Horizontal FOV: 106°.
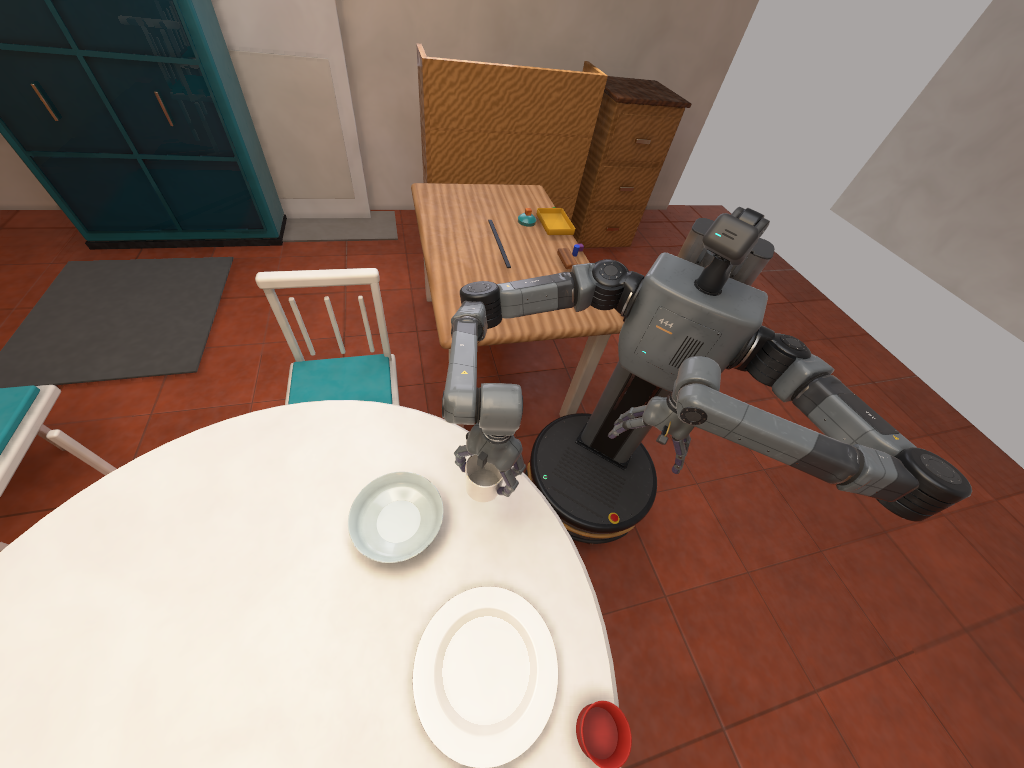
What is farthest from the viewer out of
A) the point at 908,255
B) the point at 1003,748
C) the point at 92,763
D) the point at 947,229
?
the point at 908,255

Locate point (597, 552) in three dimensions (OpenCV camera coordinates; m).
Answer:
(0.396, 0.779, 1.772)

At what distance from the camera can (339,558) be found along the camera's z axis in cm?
93.1

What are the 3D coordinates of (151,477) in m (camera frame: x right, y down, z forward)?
(-0.937, 0.243, 0.996)

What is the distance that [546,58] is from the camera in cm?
287.2

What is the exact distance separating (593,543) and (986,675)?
176.9 centimetres

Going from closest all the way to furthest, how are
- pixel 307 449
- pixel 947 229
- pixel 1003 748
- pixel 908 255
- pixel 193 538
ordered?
1. pixel 193 538
2. pixel 307 449
3. pixel 1003 748
4. pixel 947 229
5. pixel 908 255

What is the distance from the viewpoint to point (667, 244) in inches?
144.98

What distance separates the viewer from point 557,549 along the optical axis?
1.01 m

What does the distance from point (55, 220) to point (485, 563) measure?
13.335ft

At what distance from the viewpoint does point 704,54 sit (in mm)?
3106

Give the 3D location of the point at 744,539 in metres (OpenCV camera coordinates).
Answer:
(1.154, 0.772, 1.901)

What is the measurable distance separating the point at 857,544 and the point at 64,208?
500.8cm

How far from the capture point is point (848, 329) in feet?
10.37

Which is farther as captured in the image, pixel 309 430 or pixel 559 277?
pixel 309 430

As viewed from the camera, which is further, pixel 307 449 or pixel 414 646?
pixel 307 449

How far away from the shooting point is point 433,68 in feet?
7.03

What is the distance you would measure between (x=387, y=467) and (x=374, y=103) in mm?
2964

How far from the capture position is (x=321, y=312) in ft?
8.29

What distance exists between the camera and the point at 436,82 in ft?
7.20

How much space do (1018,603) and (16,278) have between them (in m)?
5.84

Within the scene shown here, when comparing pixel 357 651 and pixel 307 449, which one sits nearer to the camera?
pixel 357 651

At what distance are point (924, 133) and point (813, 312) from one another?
99.83 inches
